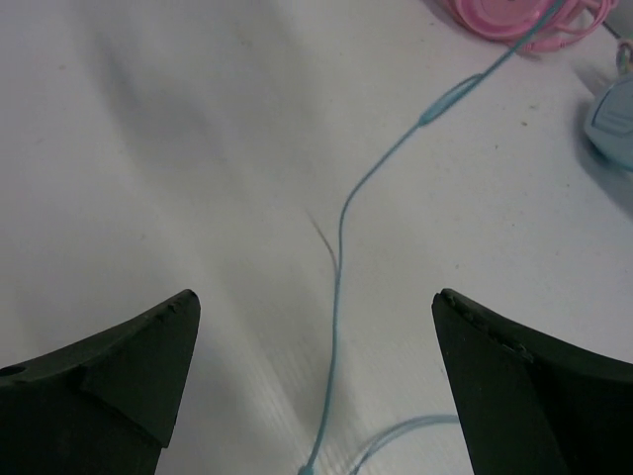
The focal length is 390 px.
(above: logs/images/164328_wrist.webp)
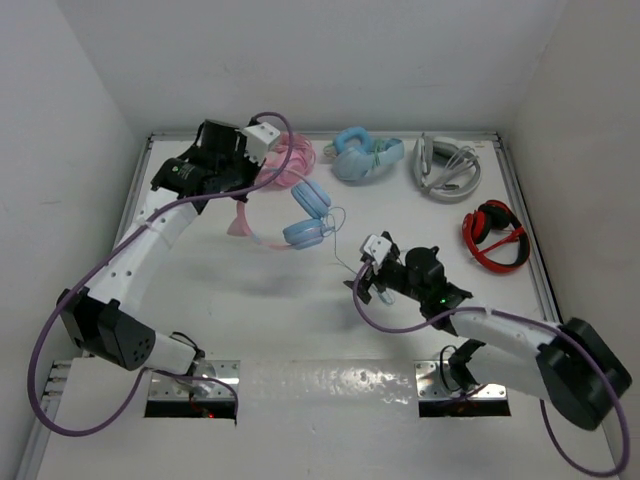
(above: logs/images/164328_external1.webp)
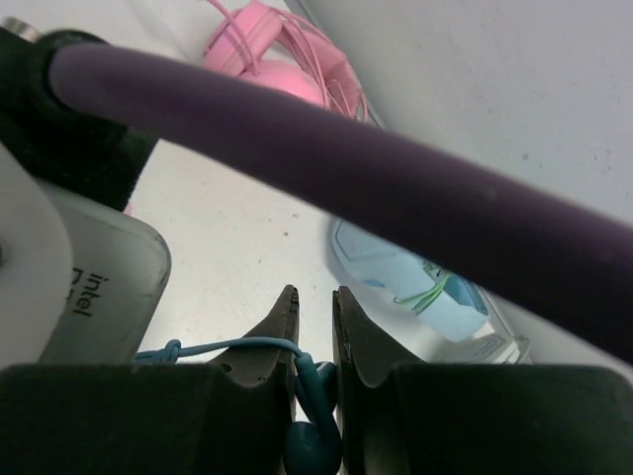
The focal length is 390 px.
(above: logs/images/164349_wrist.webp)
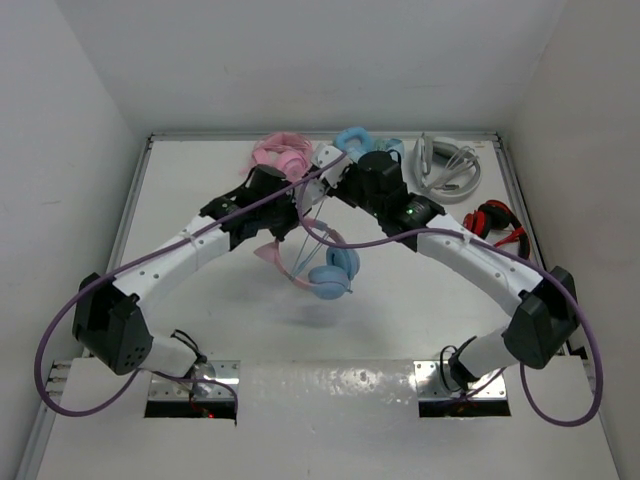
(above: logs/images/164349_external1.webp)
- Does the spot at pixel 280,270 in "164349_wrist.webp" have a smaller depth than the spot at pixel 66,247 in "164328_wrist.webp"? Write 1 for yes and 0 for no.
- 0
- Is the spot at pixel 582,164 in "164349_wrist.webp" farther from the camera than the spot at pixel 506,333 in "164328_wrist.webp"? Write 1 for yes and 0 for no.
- 1
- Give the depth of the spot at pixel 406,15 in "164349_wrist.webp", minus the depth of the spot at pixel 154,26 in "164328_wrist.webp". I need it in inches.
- 7.2 inches
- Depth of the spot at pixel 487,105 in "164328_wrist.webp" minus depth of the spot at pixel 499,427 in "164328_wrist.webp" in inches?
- 10.6 inches
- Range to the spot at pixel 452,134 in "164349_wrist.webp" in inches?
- 21.9 inches
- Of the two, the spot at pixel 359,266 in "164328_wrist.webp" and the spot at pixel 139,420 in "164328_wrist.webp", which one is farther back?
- the spot at pixel 359,266 in "164328_wrist.webp"
